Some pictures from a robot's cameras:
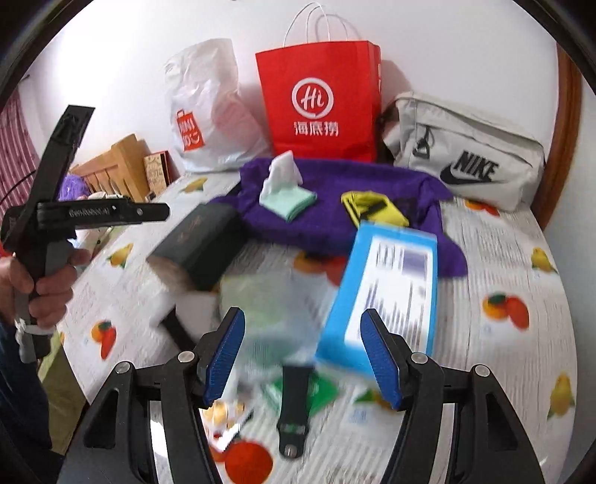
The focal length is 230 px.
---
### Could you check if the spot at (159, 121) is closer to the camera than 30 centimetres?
Nope.

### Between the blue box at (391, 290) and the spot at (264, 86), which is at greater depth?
The spot at (264, 86).

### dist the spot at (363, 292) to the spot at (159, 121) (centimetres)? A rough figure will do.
93 centimetres.

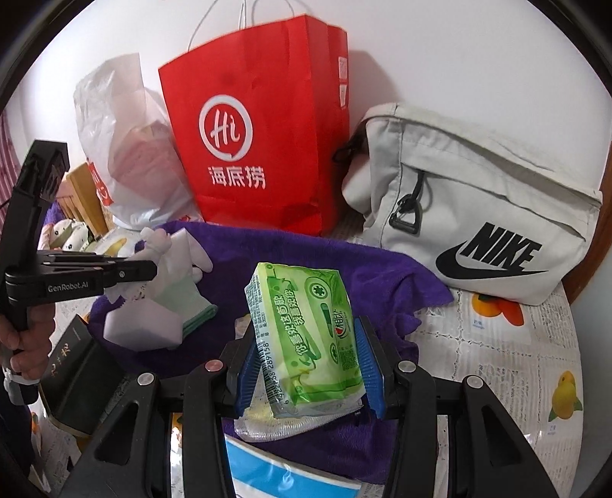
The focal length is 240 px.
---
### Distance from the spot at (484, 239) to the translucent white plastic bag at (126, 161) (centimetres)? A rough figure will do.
48 centimetres.

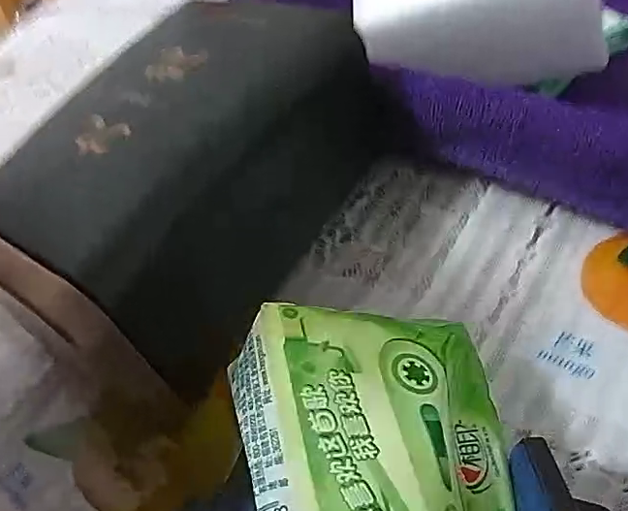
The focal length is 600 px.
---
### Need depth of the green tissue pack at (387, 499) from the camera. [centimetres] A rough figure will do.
10 centimetres.

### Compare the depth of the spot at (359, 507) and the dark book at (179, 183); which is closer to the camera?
The spot at (359, 507).

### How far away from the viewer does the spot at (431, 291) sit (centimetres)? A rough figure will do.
18 centimetres.

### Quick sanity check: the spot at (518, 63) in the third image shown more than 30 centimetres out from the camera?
Nope.

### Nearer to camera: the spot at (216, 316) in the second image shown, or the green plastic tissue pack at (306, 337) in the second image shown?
The green plastic tissue pack at (306, 337) in the second image shown.

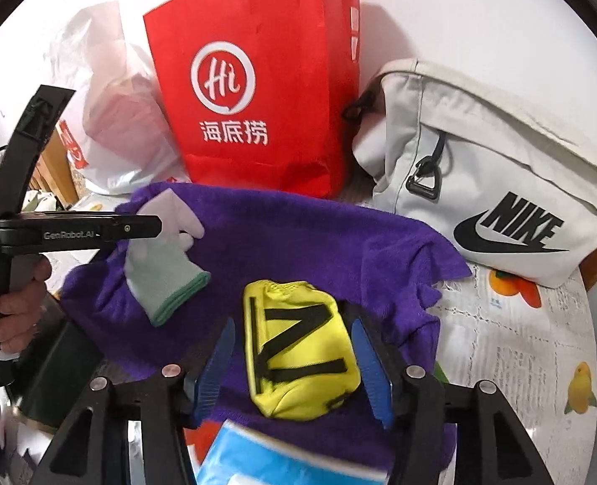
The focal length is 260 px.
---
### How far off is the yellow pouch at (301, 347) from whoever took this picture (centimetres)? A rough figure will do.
17 centimetres.

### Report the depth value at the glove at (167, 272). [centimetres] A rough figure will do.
22 centimetres.

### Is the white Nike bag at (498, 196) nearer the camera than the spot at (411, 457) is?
Nope.

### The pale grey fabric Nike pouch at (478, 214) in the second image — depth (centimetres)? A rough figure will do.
18 centimetres.

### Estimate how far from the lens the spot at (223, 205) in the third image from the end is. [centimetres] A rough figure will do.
33 centimetres.

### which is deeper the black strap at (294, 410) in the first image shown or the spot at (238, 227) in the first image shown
The spot at (238, 227) in the first image shown.

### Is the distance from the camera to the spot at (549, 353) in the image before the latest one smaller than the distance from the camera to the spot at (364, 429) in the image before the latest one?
Nope.

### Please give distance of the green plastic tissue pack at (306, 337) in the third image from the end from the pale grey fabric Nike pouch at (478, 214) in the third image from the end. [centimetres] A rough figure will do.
19 centimetres.

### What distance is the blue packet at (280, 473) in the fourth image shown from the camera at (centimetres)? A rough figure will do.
9 centimetres.

